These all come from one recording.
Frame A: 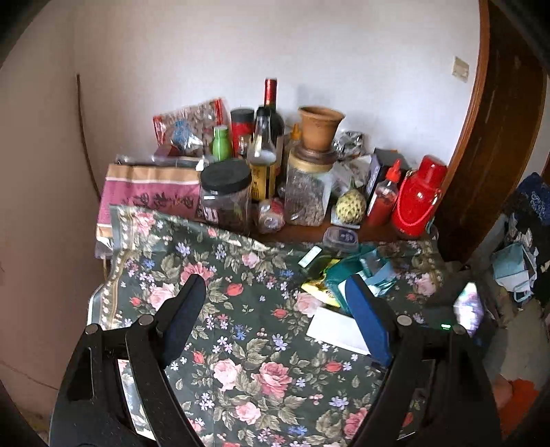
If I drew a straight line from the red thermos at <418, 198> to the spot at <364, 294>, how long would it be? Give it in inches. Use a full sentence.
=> The 3D distance between the red thermos at <418, 198> and the spot at <364, 294> comes to 15.9 inches.
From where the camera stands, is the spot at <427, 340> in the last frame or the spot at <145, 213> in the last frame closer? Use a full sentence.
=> Comparing the spot at <427, 340> in the last frame and the spot at <145, 213> in the last frame, the smaller distance from the camera belongs to the spot at <427, 340> in the last frame.
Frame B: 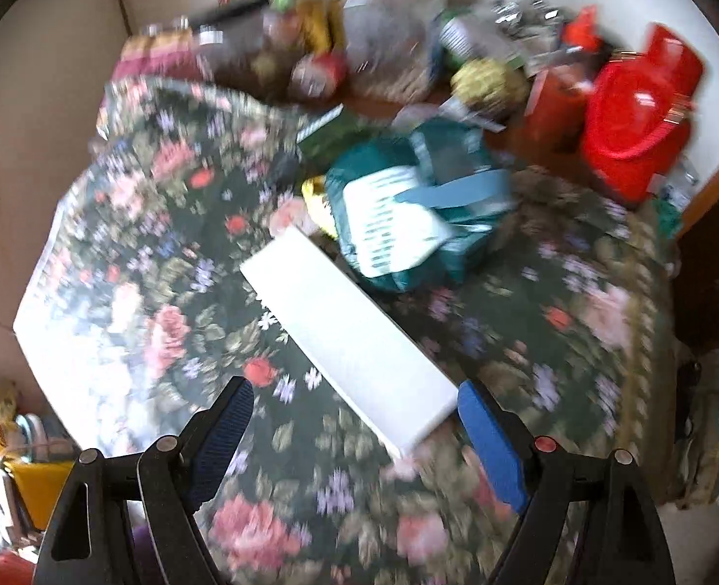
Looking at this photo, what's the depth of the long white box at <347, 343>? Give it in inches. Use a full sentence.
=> The long white box at <347, 343> appears at a camera distance of 6.0 inches.
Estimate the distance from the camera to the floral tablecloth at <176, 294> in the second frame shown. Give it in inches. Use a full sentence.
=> Along the camera's viewing axis, the floral tablecloth at <176, 294> in the second frame shown is 7.8 inches out.
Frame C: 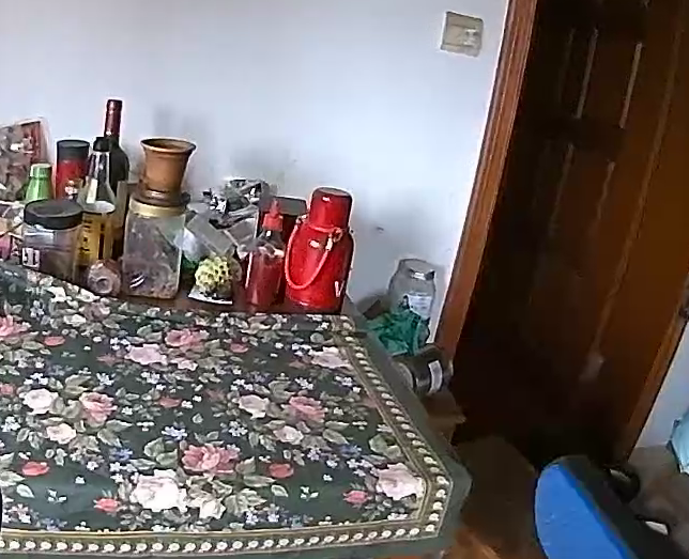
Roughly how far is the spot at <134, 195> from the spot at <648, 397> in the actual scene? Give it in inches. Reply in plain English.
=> Straight-line distance, the spot at <134, 195> to the spot at <648, 397>: 67.4 inches.
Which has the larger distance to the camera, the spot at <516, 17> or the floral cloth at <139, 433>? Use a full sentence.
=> As for the spot at <516, 17> and the floral cloth at <139, 433>, the farther away is the spot at <516, 17>.
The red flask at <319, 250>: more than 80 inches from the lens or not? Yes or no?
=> no
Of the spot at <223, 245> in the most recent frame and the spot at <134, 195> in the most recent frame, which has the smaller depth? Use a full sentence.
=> Between the spot at <223, 245> in the most recent frame and the spot at <134, 195> in the most recent frame, the one more in the foreground is the spot at <134, 195> in the most recent frame.
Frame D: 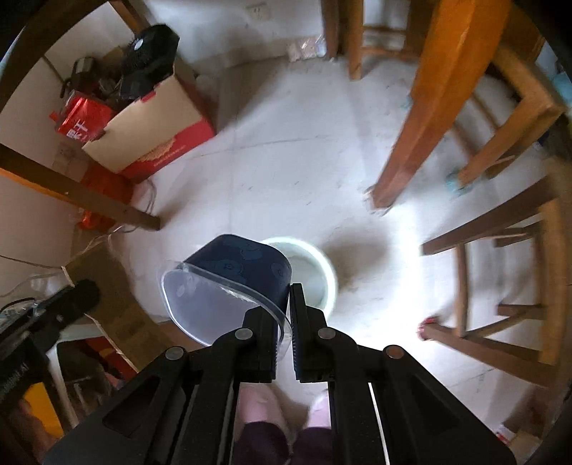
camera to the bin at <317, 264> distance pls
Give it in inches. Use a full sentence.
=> From the viewpoint of this photo, the bin at <317, 264> is 14.9 inches away.
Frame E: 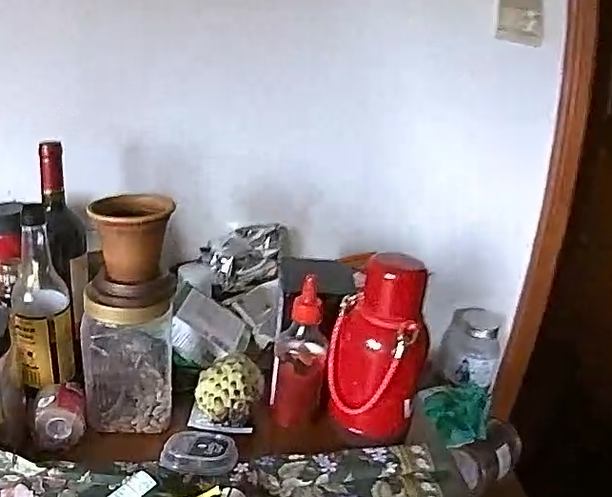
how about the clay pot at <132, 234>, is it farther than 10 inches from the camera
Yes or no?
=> yes
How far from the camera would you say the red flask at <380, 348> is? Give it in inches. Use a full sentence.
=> Relative to the camera, the red flask at <380, 348> sits at a depth of 22.9 inches.
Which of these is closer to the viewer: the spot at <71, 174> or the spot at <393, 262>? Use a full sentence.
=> In the depth comparison of the spot at <71, 174> and the spot at <393, 262>, the closer one is the spot at <393, 262>.
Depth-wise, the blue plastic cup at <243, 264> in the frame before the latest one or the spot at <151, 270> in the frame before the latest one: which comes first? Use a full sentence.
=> Comparing the blue plastic cup at <243, 264> in the frame before the latest one with the spot at <151, 270> in the frame before the latest one, the nearer to the camera is the blue plastic cup at <243, 264> in the frame before the latest one.
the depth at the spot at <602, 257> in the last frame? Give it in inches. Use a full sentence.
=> In camera coordinates, the spot at <602, 257> in the last frame has a depth of 68.0 inches.
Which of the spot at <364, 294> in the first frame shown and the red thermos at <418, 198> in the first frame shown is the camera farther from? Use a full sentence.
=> Between the spot at <364, 294> in the first frame shown and the red thermos at <418, 198> in the first frame shown, the one lying at greater depth is the red thermos at <418, 198> in the first frame shown.
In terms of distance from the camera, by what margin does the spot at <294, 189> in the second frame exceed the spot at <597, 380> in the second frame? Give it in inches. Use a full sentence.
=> The extra depth of the spot at <294, 189> in the second frame over the spot at <597, 380> in the second frame is 3.0 inches.
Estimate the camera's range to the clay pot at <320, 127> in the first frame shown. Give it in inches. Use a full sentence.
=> The distance from the camera to the clay pot at <320, 127> in the first frame shown is 13.3 inches.
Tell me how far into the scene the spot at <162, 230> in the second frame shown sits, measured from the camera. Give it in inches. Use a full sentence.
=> The spot at <162, 230> in the second frame shown sits 8.9 inches from the camera.
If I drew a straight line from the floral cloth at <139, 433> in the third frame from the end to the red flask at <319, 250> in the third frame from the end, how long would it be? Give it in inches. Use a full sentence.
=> Measured in 3D, the distance from the floral cloth at <139, 433> in the third frame from the end to the red flask at <319, 250> in the third frame from the end is 17.2 inches.
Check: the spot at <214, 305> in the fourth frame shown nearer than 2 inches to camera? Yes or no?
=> no
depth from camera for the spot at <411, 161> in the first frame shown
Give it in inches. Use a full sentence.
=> The camera depth at the spot at <411, 161> in the first frame shown is 27.1 inches.
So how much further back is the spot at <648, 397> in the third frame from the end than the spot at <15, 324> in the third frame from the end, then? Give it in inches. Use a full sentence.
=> The additional distance from the camera to the spot at <648, 397> in the third frame from the end, beyond the spot at <15, 324> in the third frame from the end, is 43.3 inches.
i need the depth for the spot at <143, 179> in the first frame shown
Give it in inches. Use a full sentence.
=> Seen from the camera, the spot at <143, 179> in the first frame shown lies at a depth of 16.4 inches.
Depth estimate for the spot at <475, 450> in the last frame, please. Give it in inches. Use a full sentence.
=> The spot at <475, 450> in the last frame sits 34.9 inches from the camera.
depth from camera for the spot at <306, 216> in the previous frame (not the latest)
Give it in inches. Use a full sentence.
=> In camera coordinates, the spot at <306, 216> in the previous frame (not the latest) has a depth of 22.2 inches.
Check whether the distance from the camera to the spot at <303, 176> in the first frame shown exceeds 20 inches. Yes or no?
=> no
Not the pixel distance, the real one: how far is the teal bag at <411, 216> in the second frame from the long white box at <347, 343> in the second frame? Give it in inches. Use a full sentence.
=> The 3D distance between the teal bag at <411, 216> in the second frame and the long white box at <347, 343> in the second frame comes to 3.0 inches.
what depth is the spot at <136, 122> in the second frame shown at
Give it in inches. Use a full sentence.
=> The image puts the spot at <136, 122> in the second frame shown at a depth of 10.4 inches.
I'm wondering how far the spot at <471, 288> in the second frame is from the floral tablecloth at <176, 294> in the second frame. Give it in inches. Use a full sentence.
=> Between the floral tablecloth at <176, 294> in the second frame and the spot at <471, 288> in the second frame, the distance is 8.2 inches.
